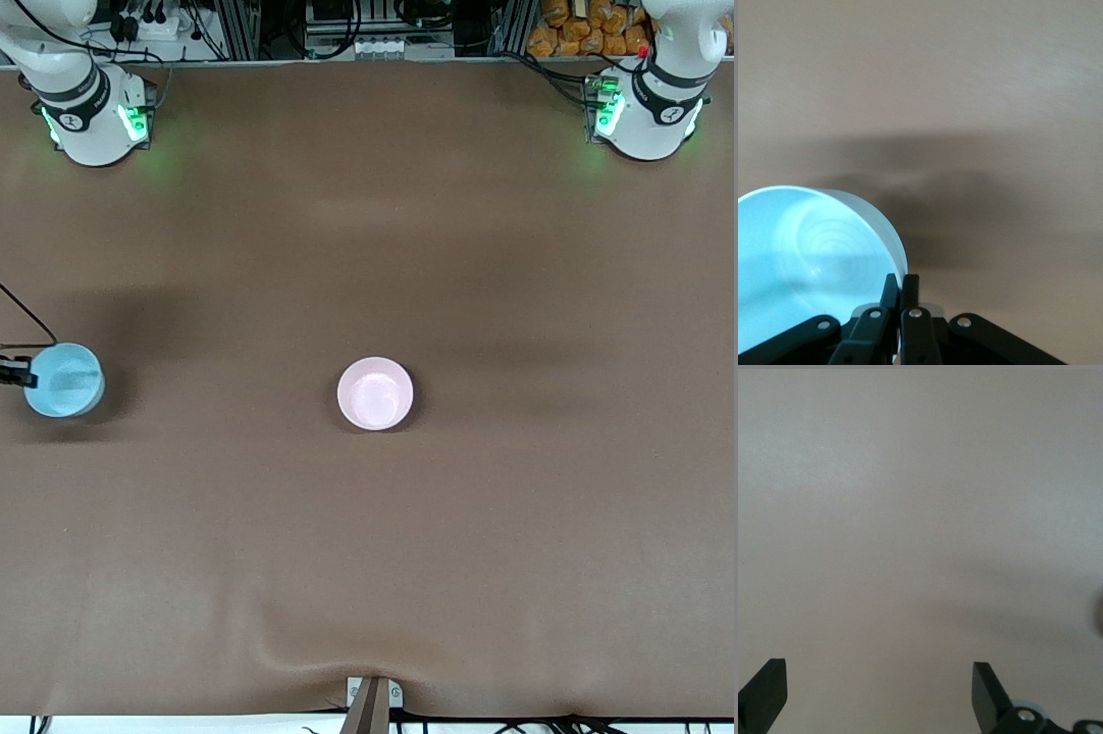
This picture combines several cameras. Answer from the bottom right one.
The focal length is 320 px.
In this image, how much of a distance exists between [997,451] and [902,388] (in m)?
0.20

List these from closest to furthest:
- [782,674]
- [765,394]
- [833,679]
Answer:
[782,674]
[765,394]
[833,679]

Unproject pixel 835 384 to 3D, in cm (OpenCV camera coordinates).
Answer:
(-14.5, -28.5, 53.4)

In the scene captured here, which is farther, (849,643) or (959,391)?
(849,643)

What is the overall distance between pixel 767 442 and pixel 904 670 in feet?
1.60

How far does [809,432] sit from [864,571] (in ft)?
0.86

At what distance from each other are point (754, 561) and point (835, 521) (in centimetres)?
17.1

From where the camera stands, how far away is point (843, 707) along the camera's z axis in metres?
0.61

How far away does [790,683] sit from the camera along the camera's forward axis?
60.0 centimetres

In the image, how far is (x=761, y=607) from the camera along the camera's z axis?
57.9cm

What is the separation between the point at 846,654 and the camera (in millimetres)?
597

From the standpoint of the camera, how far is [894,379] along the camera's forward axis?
53.8 centimetres

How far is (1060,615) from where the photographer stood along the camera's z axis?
1.980 feet

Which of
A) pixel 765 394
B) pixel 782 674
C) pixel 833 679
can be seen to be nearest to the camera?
pixel 782 674

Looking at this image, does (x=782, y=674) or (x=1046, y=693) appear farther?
(x=1046, y=693)

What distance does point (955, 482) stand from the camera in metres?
0.56

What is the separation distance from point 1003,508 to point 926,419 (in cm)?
20.5

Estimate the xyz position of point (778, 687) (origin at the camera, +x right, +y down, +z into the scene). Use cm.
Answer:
(-6.5, 6.3, 14.0)

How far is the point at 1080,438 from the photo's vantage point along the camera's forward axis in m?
0.56

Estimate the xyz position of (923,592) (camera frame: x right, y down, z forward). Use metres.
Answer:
(0.005, 0.076, 0.587)

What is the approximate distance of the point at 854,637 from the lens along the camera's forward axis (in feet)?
1.95

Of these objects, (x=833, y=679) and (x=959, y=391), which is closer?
(x=959, y=391)

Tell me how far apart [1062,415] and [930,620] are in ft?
1.40
